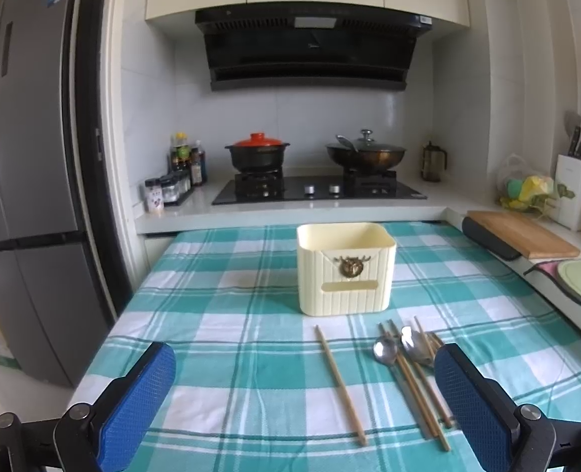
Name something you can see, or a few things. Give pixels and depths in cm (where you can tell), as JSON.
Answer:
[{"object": "teal checked tablecloth", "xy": [231, 377], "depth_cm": 38.9}, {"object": "cream utensil holder", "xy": [346, 269], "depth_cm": 48.4}, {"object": "fridge", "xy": [21, 206]}]

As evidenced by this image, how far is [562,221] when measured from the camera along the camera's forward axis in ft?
2.529

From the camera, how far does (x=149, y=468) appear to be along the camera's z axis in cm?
24.1

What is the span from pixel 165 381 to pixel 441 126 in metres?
1.545

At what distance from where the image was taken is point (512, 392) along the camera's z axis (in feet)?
0.999

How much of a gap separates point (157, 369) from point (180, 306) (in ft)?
1.629

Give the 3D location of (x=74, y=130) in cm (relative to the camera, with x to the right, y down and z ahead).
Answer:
(-65.1, -32.8, 72.9)

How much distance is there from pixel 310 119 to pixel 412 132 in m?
0.516

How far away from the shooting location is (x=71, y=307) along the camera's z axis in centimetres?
95.0

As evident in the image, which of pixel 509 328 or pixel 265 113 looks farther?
pixel 265 113

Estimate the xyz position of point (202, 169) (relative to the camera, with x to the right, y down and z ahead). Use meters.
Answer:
(-0.402, -0.308, 1.362)

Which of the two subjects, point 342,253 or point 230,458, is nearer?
point 230,458

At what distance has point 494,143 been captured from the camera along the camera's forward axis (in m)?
0.951

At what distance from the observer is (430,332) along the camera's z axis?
45.4cm

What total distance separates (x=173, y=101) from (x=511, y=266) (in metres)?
1.456

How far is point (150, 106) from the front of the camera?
3.393 ft

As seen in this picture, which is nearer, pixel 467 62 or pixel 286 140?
pixel 467 62

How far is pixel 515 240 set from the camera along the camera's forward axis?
60.2 cm
